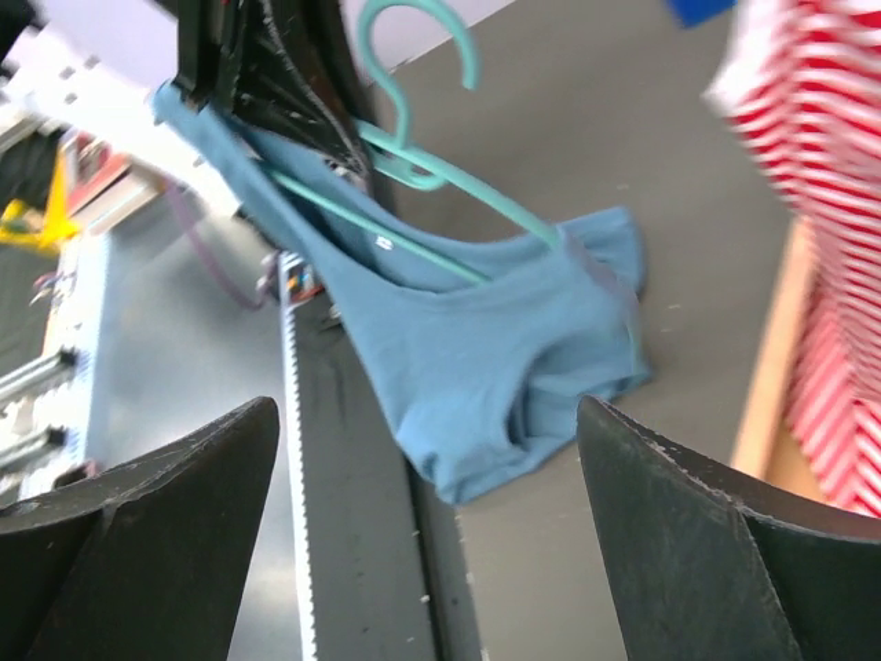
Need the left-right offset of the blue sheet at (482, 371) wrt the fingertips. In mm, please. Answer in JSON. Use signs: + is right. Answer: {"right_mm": 37}
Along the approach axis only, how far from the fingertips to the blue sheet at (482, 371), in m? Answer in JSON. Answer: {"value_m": 0.171}
